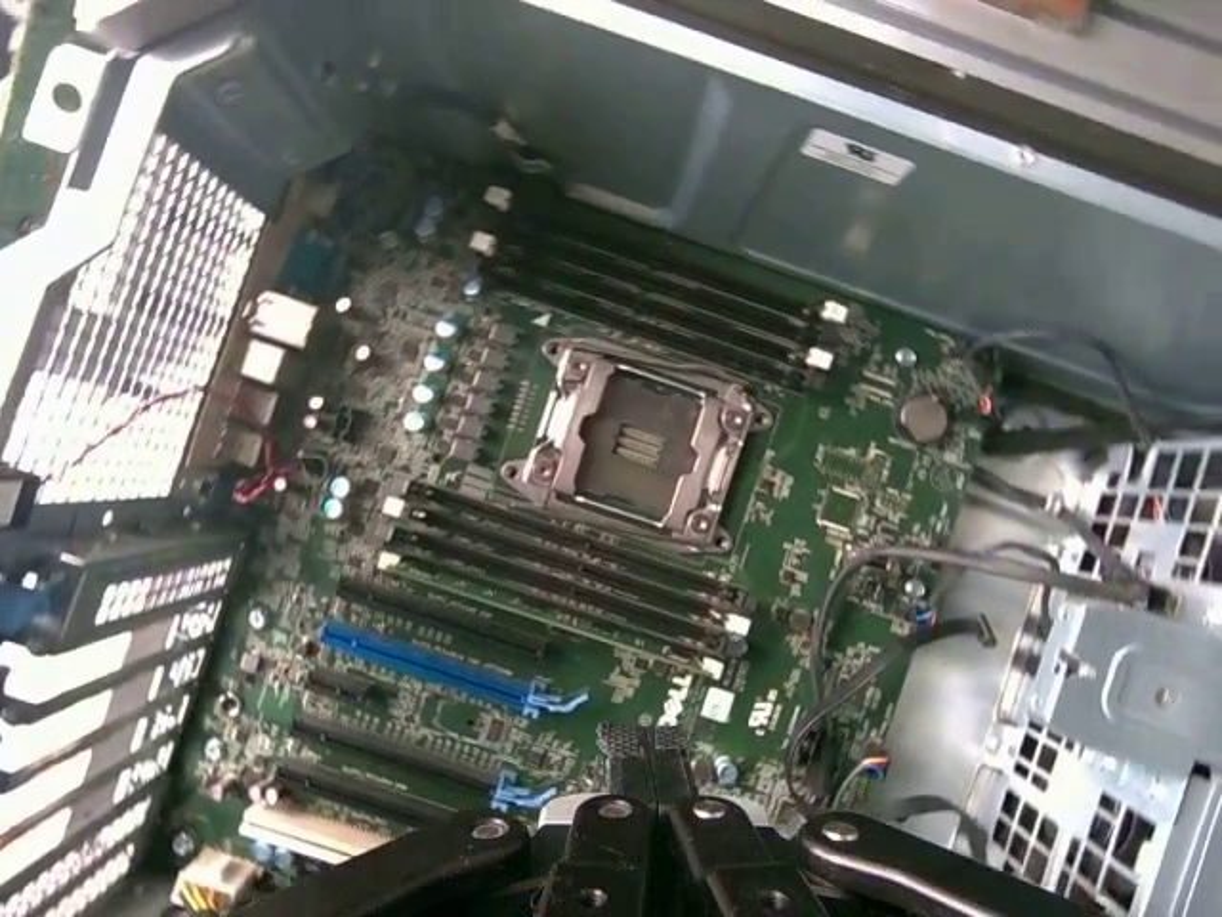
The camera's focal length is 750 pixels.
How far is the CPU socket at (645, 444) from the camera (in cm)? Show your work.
Real span ≈ 8.4 cm
Endpoints: (543, 418), (733, 468)
Span in pixels = √((733 - 543)² + (468 - 418)²) = 196 px
Depth = focal length · real span / span in pixels = 750 · 8.4 / 196 = 32.1 cm
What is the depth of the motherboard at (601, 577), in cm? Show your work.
Real span ≈ 24.7 cm
Endpoints: (243, 499), (811, 623)
Span in pixels = √((811 - 243)² + (623 - 499)²) = 581 px
Depth = focal length · real span / span in pixels = 750 · 24.7 / 581 = 31.9 cm
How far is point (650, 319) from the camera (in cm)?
32.5
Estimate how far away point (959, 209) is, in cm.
22.7
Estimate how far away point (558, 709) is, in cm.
30.7
